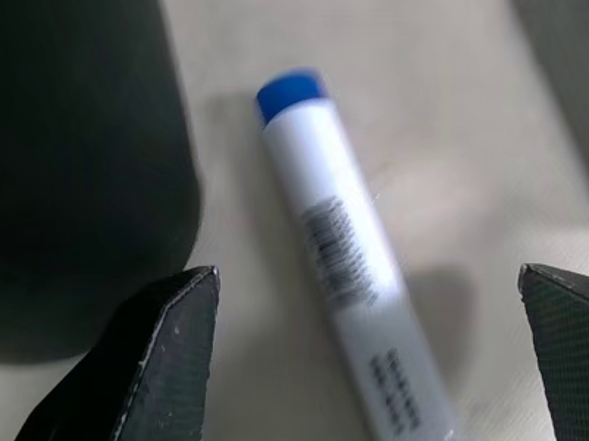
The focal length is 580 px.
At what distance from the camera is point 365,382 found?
0.096 meters

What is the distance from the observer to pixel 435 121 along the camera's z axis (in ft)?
0.391

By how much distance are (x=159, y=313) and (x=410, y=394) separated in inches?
1.72

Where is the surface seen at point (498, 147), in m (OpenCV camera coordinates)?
(0.042, -0.015, 0.117)

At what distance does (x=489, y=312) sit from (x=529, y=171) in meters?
0.031

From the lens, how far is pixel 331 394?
4.09 inches

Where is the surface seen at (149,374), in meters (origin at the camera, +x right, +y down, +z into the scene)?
(-0.017, 0.018, 0.068)

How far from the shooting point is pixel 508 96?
120 mm

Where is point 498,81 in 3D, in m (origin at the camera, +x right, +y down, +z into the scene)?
(0.043, -0.029, 0.121)

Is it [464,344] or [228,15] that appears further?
[228,15]

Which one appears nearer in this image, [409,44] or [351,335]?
[351,335]

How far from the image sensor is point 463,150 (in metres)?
0.117

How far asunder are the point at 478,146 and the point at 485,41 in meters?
0.024

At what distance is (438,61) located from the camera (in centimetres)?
12.3

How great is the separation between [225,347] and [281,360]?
11mm

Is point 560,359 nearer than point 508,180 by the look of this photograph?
Yes

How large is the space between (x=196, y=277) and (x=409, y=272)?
0.040 meters

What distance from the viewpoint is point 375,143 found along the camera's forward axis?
4.65 inches

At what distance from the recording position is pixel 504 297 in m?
0.108

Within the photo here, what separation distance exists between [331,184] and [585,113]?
0.169ft

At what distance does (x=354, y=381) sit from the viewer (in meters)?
0.100
